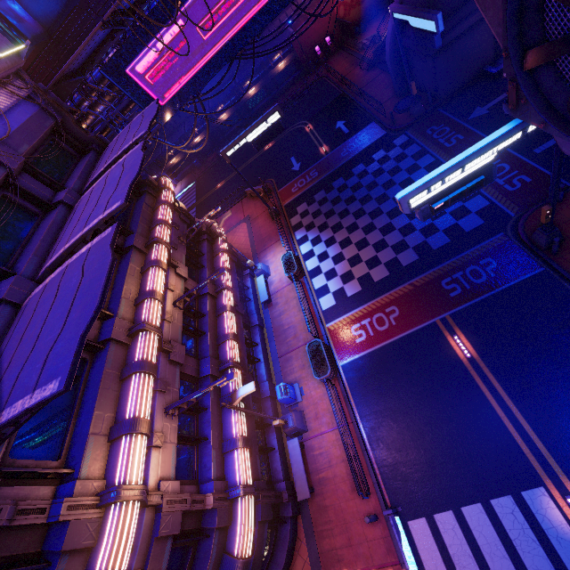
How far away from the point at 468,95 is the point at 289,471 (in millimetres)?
26969

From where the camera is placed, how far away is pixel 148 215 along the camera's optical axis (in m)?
15.4

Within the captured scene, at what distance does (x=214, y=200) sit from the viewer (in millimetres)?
35375

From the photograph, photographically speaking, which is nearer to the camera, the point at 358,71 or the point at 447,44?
the point at 447,44

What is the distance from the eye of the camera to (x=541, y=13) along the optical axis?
5387mm

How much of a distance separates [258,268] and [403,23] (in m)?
20.7

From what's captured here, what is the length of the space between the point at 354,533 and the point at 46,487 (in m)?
11.2

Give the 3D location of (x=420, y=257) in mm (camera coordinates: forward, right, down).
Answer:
(16250, 7744, -1549)

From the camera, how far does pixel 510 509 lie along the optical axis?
9812 millimetres

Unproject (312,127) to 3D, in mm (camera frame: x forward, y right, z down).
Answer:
(30688, 2925, -16926)

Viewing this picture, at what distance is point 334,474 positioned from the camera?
43.1 ft

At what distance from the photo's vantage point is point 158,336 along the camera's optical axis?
10.6 metres

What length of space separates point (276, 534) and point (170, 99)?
24.9 metres

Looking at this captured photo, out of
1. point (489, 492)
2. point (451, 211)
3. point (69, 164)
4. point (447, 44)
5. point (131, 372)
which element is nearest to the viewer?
point (131, 372)

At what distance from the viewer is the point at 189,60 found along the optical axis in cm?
1717

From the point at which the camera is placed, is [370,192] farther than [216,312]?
Yes

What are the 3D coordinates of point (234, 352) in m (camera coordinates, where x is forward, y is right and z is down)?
(14.14, -2.50, 3.34)

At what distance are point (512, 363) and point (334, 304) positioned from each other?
906 cm

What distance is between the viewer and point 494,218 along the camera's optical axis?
49.3ft

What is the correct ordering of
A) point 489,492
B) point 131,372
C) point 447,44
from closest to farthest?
point 131,372 → point 489,492 → point 447,44

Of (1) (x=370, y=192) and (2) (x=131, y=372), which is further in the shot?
(1) (x=370, y=192)

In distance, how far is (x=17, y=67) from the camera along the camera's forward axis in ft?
38.1

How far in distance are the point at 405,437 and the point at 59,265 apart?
48.0 ft
